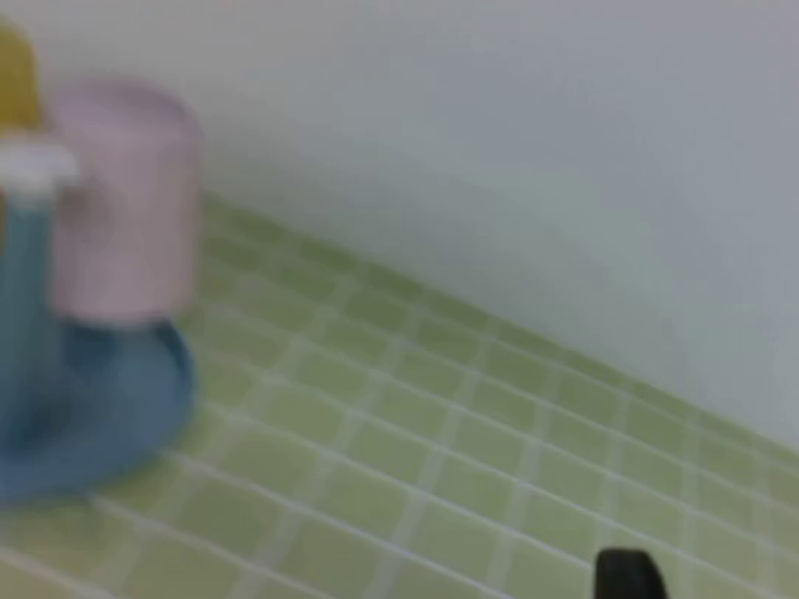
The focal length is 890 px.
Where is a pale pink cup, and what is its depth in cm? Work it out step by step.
Pixel: (129, 226)
Endpoints: (122, 81), (130, 325)
Apparent size = sqrt((130 - 122)^2 + (325 - 81)^2) = 244 px
Real size ≈ 9.9 cm
Distance from the camera = focal length * real size / apparent size = 890 * 9.9 / 244 = 36.1 cm
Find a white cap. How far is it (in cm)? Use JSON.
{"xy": [37, 167], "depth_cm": 30.4}
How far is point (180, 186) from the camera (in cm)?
35.9
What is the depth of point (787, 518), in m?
0.53
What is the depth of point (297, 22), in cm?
51.4
